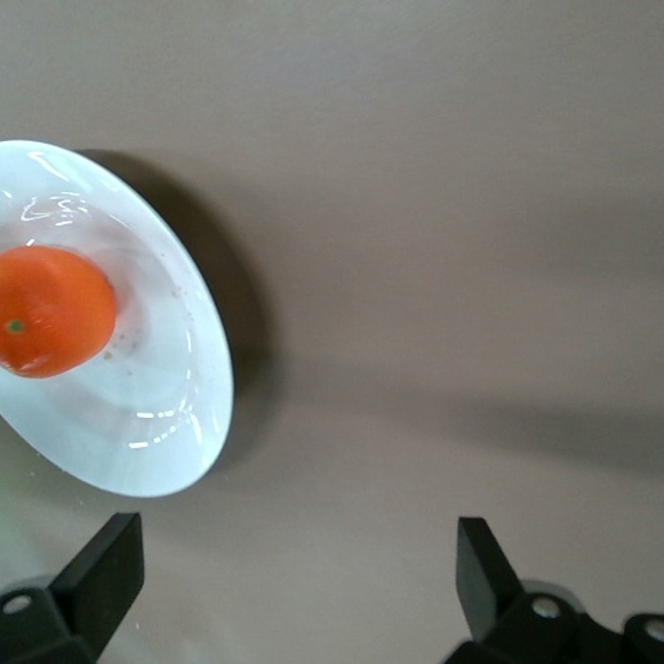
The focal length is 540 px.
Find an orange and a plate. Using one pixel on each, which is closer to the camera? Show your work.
Orange: at (39, 310), depth: about 27.8 cm
Plate: at (170, 414), depth: about 32.7 cm
Comparison: 27.8 < 32.7
Closer to the camera: orange
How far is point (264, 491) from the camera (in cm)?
34.4
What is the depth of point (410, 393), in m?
0.274
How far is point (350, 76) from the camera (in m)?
0.225
